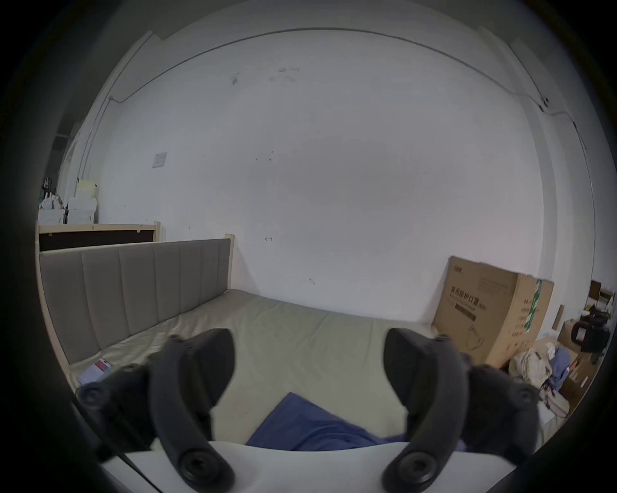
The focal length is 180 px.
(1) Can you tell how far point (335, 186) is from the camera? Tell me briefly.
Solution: Estimated at 1129 millimetres.
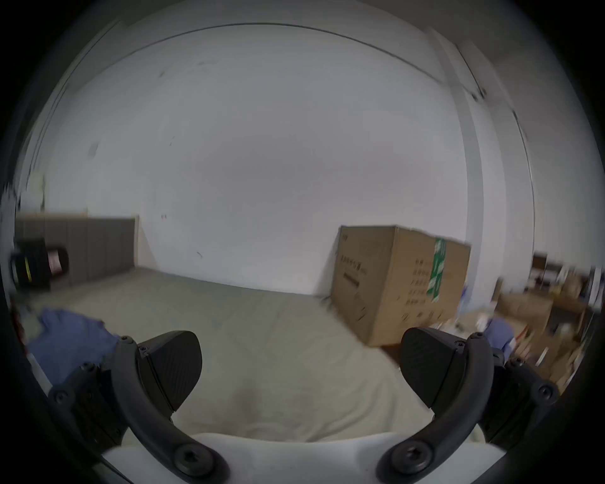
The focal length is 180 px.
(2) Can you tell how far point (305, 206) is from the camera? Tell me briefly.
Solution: Estimated at 1194 millimetres.
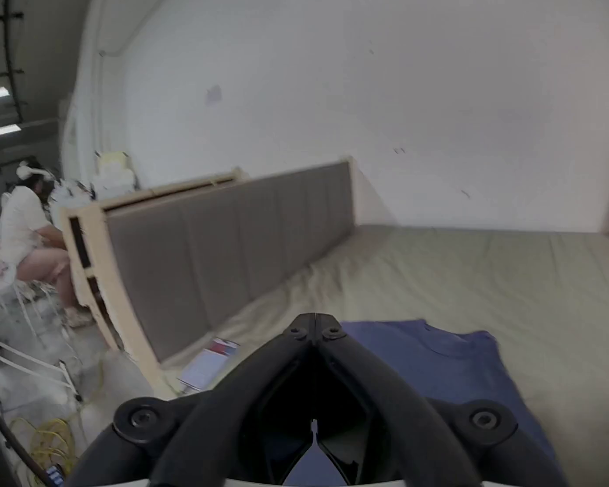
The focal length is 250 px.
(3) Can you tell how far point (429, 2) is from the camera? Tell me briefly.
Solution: Estimated at 713 millimetres.
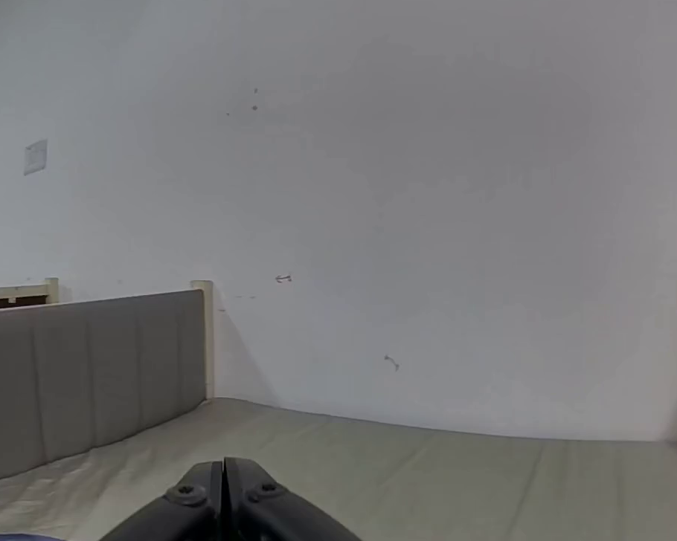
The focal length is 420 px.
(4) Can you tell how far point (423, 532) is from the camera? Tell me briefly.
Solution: Estimated at 605 millimetres.
